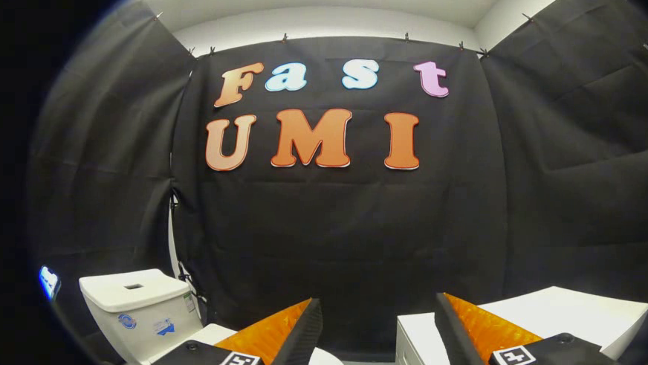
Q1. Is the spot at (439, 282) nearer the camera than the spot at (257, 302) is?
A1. Yes

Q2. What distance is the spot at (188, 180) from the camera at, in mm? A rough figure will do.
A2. 1246 mm

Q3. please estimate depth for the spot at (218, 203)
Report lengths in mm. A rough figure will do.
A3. 1178 mm

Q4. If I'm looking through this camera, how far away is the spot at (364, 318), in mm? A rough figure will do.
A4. 969 mm

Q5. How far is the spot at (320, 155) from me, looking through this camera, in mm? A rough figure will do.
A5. 1115 mm

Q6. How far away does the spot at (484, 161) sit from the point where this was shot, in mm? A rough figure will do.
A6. 991 mm

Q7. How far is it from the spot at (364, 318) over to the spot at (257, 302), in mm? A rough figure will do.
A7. 568 mm

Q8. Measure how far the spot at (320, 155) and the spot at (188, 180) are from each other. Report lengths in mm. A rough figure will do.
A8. 814 mm

